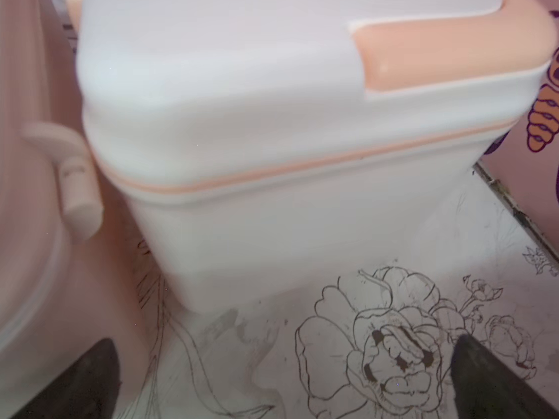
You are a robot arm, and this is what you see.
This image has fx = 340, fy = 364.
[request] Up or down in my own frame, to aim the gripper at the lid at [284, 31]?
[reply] up
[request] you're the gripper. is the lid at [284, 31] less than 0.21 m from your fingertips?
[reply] yes
